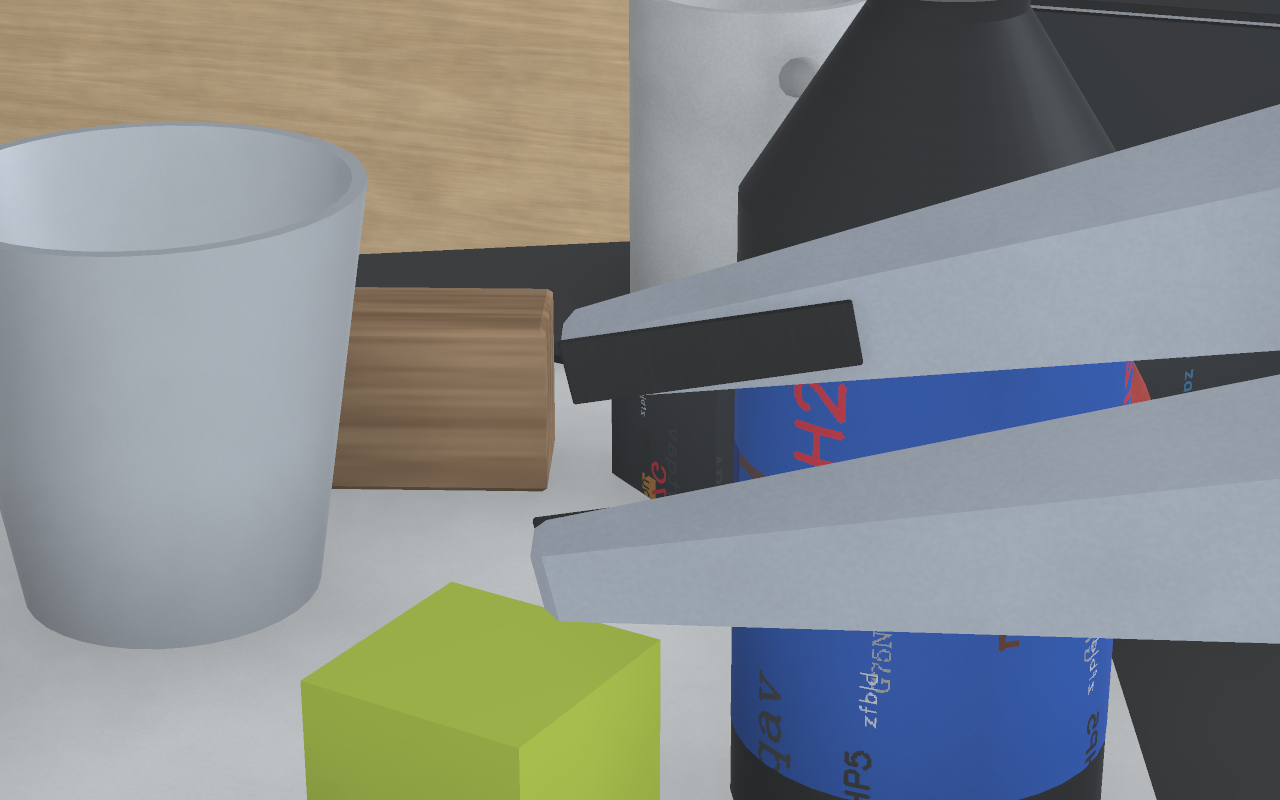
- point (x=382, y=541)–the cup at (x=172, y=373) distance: 91 millimetres
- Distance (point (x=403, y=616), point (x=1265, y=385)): 191 millimetres
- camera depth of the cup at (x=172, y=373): 497 millimetres
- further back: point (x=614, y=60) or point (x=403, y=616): Point (x=614, y=60)
